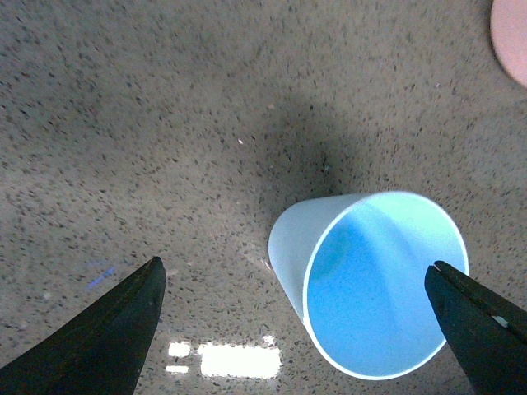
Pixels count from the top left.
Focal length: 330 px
the cup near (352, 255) L/R of the jaws: right
the cup depth estimate: 20.1 cm
